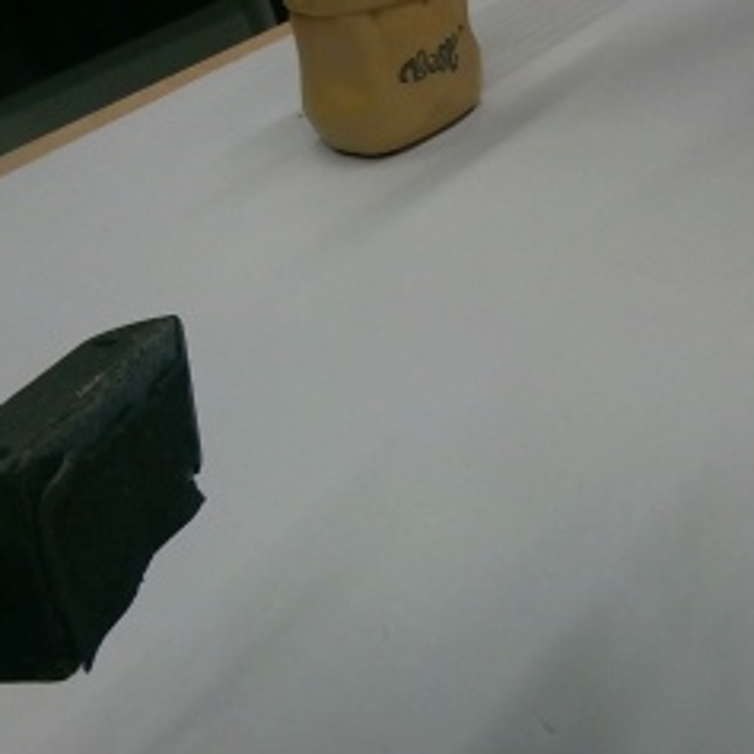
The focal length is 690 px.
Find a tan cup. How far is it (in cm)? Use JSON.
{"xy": [389, 55], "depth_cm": 28.0}
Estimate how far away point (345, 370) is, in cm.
21.1
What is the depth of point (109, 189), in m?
0.343
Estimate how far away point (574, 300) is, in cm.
21.5
